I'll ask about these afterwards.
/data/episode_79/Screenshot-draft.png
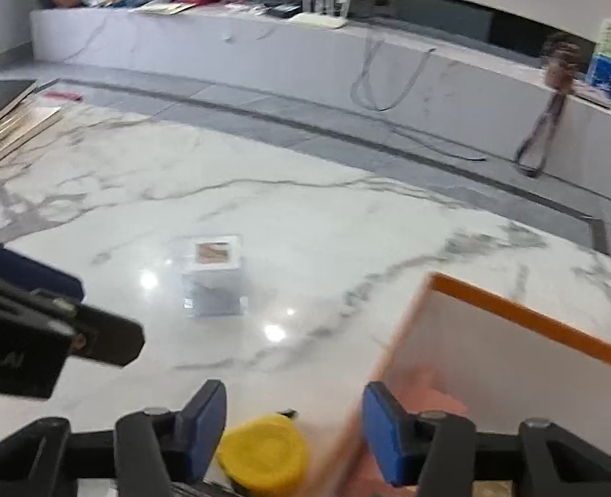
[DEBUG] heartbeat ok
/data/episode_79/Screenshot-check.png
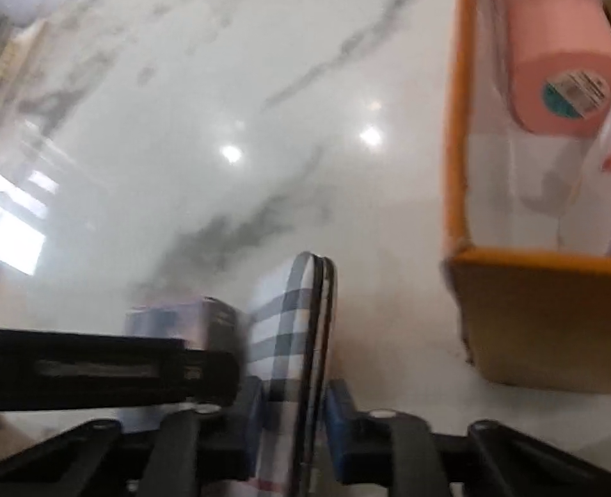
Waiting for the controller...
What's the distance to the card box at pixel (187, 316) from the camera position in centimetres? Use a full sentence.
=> The distance from the camera to the card box at pixel (187, 316) comes out to 18.3 cm.
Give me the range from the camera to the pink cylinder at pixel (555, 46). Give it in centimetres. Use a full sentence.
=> The distance from the camera to the pink cylinder at pixel (555, 46) comes out to 16.1 cm.
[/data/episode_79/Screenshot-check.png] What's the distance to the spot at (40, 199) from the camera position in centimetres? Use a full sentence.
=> The estimated depth of the spot at (40, 199) from the camera is 36.4 cm.
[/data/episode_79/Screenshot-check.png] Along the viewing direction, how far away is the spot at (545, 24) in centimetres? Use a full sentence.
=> The spot at (545, 24) is at a depth of 17.0 cm.
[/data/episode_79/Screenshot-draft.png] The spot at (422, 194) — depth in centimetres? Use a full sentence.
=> From the lens, the spot at (422, 194) is about 55.9 cm away.
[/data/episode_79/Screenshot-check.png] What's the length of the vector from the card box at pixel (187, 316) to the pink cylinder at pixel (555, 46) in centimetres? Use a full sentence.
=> The segment joining the card box at pixel (187, 316) and the pink cylinder at pixel (555, 46) has a length of 18.3 cm.
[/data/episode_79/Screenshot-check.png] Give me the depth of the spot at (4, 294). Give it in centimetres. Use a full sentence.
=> The image puts the spot at (4, 294) at a depth of 33.1 cm.
